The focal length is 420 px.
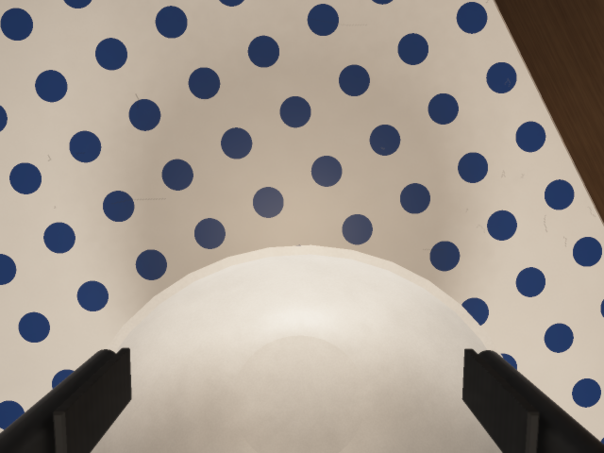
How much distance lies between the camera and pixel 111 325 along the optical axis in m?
0.195

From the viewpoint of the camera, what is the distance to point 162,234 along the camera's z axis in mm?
193

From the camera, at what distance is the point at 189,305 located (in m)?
0.160

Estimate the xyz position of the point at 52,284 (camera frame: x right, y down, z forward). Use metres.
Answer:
(-0.113, 0.026, 0.193)

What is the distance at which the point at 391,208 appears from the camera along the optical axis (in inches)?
7.71

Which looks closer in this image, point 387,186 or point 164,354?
point 164,354

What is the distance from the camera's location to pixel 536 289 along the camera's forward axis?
7.86 inches

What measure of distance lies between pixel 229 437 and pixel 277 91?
0.159 metres

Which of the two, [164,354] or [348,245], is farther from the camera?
[348,245]

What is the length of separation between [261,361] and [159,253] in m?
0.068

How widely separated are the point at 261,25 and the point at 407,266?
0.419 ft

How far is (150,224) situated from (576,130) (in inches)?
29.05

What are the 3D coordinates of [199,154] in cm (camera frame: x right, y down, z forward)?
(-4.6, -3.3, 19.2)

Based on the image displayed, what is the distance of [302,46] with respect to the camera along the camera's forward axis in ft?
0.627

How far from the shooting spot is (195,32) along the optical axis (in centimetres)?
19.0

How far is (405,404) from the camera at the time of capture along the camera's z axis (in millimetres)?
189

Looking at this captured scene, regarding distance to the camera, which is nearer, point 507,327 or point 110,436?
point 110,436
